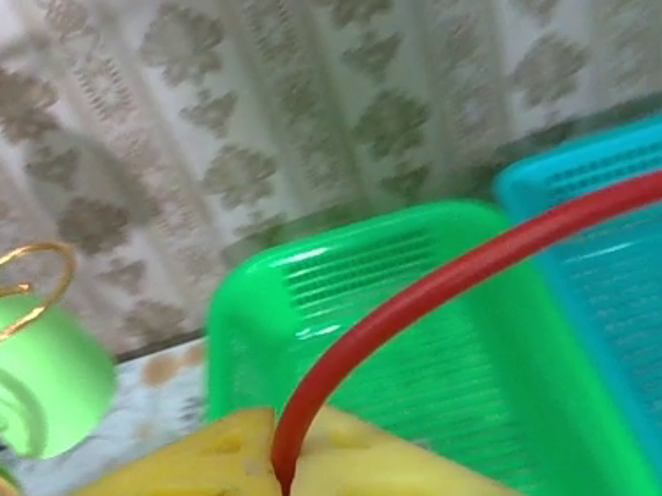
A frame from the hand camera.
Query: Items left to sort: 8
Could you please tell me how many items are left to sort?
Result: 8 items are left.
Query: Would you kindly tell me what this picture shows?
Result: It shows a close view of yellow gripper jaws holding a flexible-looking red strand, with coloured plastic baskets and a floral-patterned backdrop behind.
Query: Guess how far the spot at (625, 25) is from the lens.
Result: 58.1 cm
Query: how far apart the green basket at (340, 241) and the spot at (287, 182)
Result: 7.3 cm
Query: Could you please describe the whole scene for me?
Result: A yellow gripper is holding a curved red tube-like object in front of a green plastic basket, with a blue basket to the right. On the left there is a light green object with a gold-coloured wire loop near it. Behind everything is a striped surface with a brownish floral pattern.
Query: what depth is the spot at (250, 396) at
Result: 55.4 cm
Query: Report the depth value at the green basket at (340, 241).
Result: 60.4 cm
